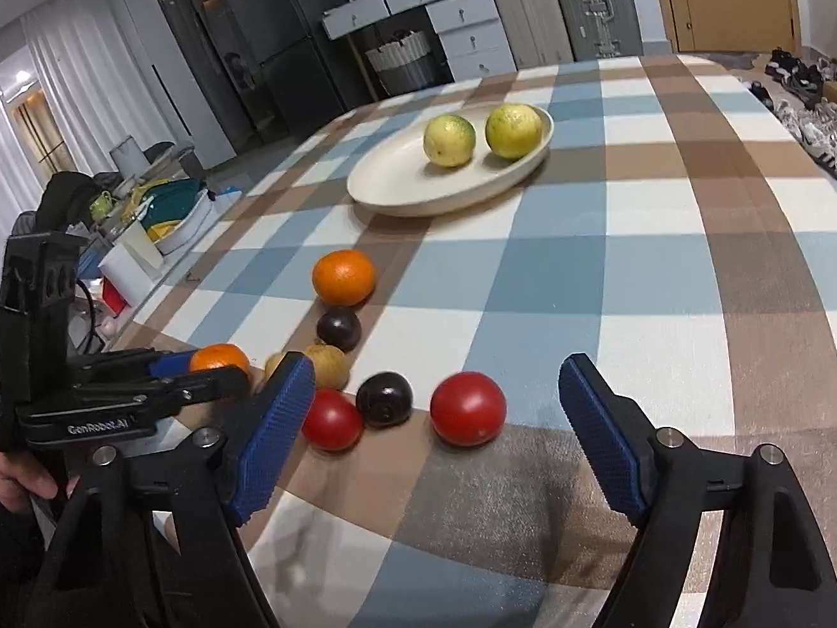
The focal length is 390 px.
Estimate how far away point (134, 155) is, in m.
1.282
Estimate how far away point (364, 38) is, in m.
2.149
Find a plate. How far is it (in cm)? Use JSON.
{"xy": [394, 179], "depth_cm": 38.3}
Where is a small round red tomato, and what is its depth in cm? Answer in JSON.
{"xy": [468, 403], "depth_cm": 14.4}
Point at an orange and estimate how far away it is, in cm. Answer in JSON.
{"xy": [345, 274], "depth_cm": 23.8}
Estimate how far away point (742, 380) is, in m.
0.125
